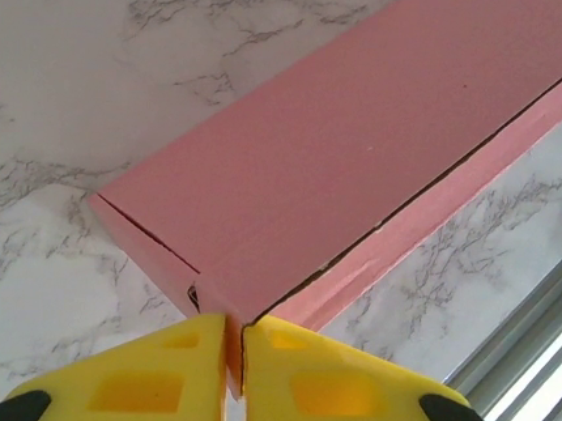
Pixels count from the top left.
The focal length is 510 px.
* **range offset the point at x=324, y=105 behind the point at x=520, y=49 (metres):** 0.027
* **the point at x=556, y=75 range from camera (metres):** 0.127
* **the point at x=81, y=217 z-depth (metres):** 0.213
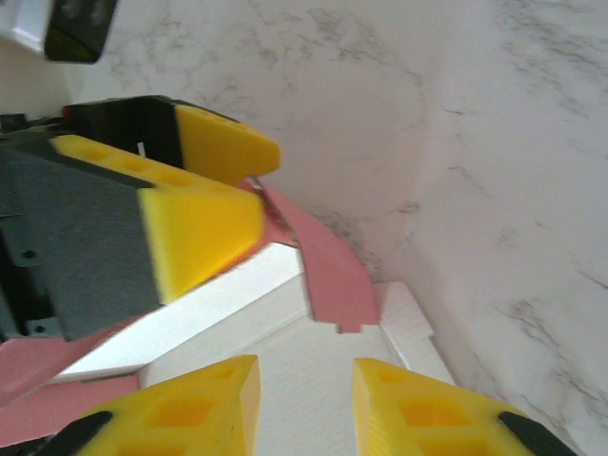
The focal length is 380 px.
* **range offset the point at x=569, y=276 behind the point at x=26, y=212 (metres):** 0.100
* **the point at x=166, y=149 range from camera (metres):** 0.211
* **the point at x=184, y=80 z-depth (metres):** 0.361
